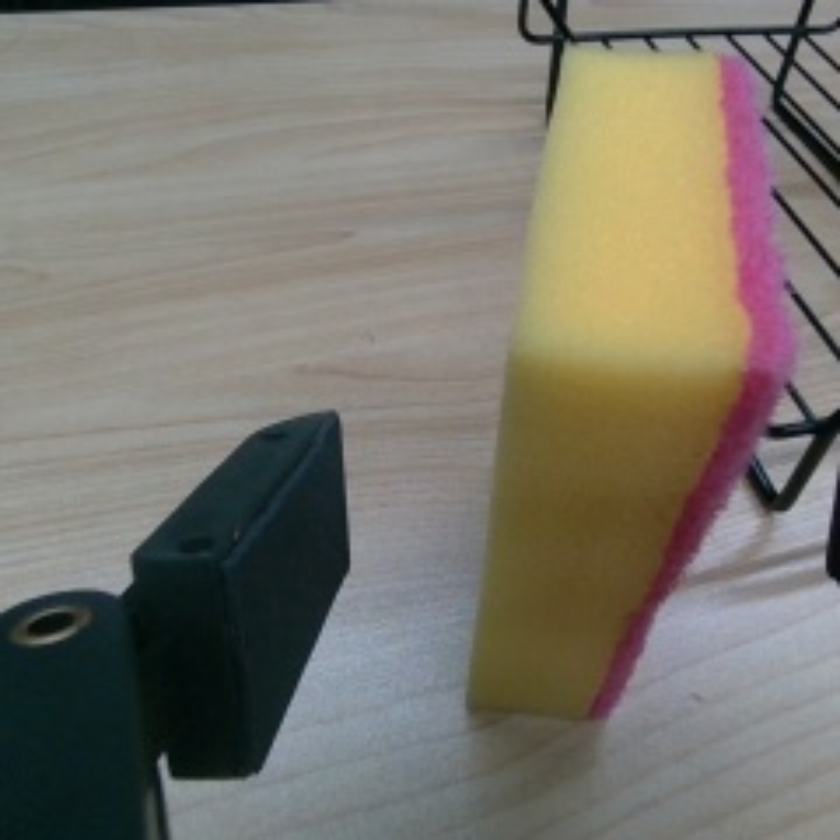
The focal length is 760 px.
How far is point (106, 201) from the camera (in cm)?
25.1
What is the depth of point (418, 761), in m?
0.153
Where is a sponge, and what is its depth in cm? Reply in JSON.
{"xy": [656, 348], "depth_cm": 7.9}
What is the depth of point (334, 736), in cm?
15.5
